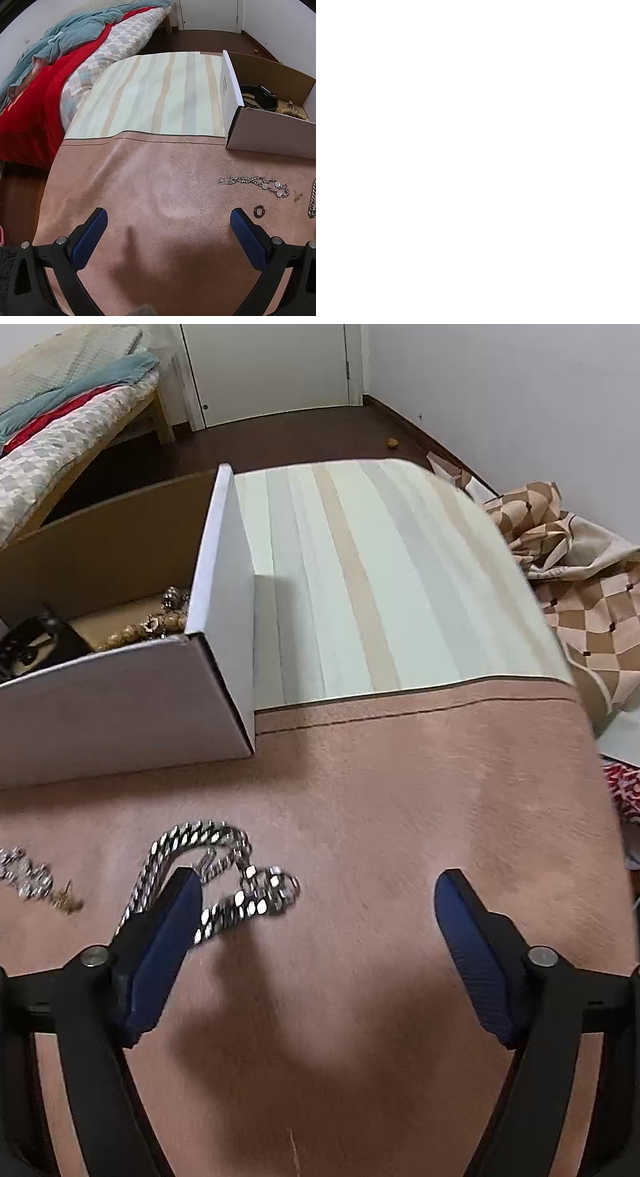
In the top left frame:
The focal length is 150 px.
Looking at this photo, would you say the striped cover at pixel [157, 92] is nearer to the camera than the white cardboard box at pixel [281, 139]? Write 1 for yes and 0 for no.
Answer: 0
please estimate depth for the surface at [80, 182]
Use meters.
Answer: 0.173 m.
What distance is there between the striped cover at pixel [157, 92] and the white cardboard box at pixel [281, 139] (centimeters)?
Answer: It's about 18.6 cm.
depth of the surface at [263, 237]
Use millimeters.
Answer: Its depth is about 61 mm.
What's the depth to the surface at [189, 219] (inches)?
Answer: About 5.2 in from the camera.
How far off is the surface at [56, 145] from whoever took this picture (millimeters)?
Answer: It's about 321 mm away.
